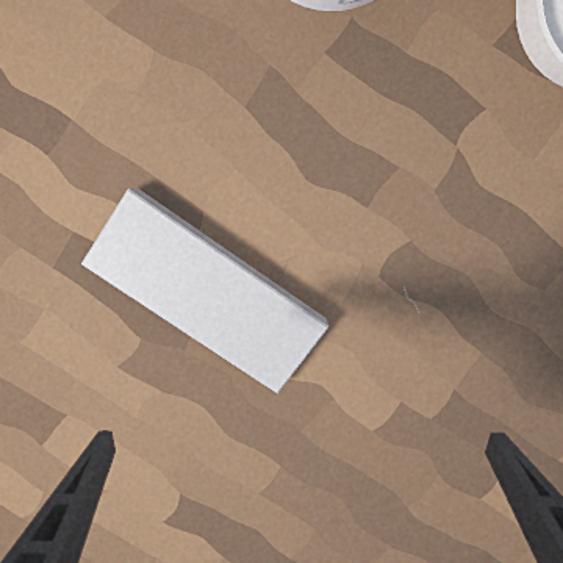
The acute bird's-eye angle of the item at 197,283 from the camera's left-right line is 35°.
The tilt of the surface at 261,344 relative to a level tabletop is 0°.
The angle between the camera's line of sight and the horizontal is 77°.
